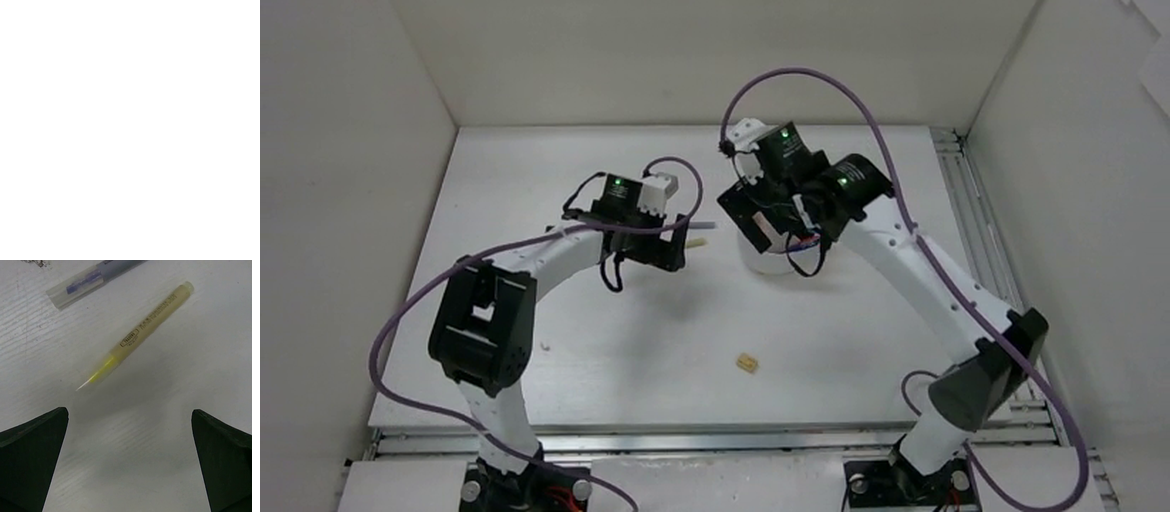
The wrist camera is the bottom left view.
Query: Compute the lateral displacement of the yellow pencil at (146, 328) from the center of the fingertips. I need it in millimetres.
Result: 13 mm to the right
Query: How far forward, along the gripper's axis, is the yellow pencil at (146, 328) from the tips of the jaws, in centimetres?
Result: 5.4 cm
